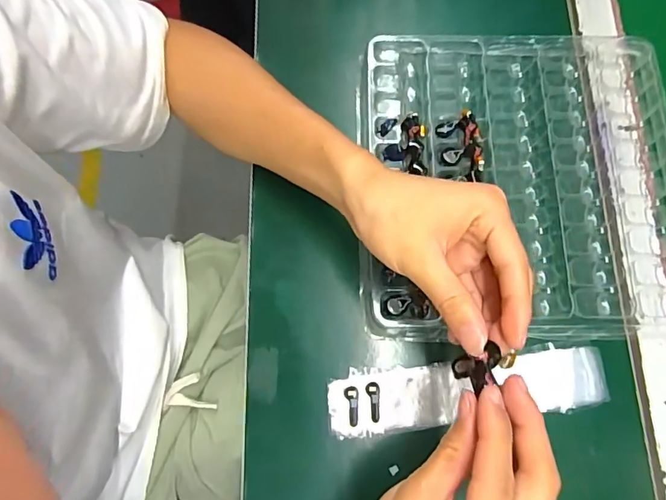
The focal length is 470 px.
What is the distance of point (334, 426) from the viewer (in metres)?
0.339

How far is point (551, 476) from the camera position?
0.730ft

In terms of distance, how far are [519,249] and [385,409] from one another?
16.2 centimetres

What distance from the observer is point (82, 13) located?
316mm

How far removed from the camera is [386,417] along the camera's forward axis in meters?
0.342

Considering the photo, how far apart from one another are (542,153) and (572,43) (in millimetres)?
112

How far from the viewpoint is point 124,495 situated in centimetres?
49.4

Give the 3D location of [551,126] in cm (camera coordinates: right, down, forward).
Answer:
(18.1, -10.3, 38.0)

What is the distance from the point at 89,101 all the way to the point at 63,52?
3.2cm

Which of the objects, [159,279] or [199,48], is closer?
[199,48]

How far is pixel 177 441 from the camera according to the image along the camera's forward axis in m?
0.485

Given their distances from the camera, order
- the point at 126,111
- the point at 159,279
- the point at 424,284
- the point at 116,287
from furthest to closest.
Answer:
the point at 159,279 → the point at 116,287 → the point at 126,111 → the point at 424,284

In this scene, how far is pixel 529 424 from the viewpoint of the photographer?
23.5 centimetres

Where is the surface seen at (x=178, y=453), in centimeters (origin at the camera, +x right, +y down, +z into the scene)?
(-15.6, 20.6, 48.4)

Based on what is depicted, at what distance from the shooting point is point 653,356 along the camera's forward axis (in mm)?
349

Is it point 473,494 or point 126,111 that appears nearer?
point 473,494

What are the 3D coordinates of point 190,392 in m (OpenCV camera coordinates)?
(-0.146, 0.147, 0.491)

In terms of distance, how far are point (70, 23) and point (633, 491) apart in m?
0.503

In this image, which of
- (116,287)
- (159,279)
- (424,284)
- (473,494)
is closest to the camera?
(473,494)

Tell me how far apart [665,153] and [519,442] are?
28.9cm

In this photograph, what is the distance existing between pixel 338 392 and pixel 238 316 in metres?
0.207

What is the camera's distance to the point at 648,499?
328 mm

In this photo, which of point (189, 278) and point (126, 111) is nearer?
point (126, 111)
